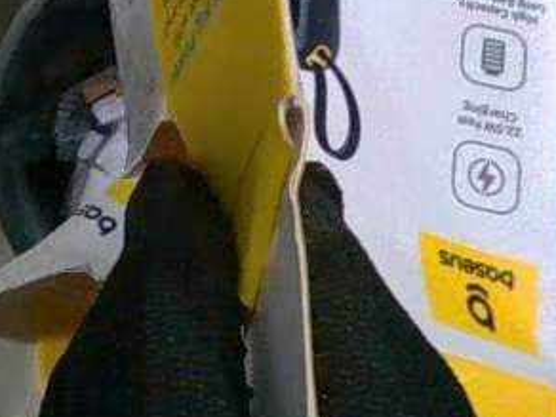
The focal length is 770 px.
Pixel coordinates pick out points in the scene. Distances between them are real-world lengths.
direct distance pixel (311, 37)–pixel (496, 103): 3.7 centimeters
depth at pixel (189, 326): 6.5 centimeters
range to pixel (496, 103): 13.8 centimeters
